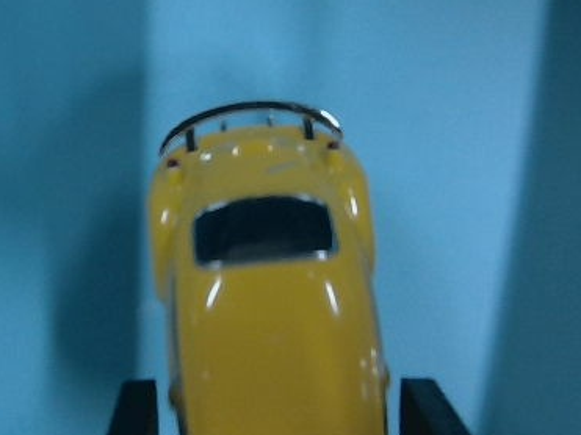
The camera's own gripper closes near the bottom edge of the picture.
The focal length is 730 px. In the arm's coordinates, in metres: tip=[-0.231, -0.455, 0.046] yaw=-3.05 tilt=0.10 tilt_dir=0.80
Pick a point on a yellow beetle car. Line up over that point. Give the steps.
Yellow beetle car: pixel (262, 240)
Spot straight below the gripper: (276, 420)
Gap right in the picture ≈ -0.002 m
Gap up in the picture ≈ 0.048 m
Picture right, in the arm's axes = (cos(yaw), sin(yaw)) = (cos(-3.05), sin(-3.05)) = (-0.996, -0.091)
Picture up, in the arm's axes = (-sin(yaw), cos(yaw)) = (0.091, -0.996)
Move = gap right × picture right + gap up × picture up = -0.002 × (-0.996, -0.091) + 0.048 × (0.091, -0.996) = (0.006, -0.048) m
Target = tip + move = (-0.231, -0.455) + (0.006, -0.048) = (-0.225, -0.503) m
Distance to move = √(0.006² + (-0.048)²) = 0.048 m
Already lined up (within 0.02 m)? 0.048 ≥ 0.02, so no
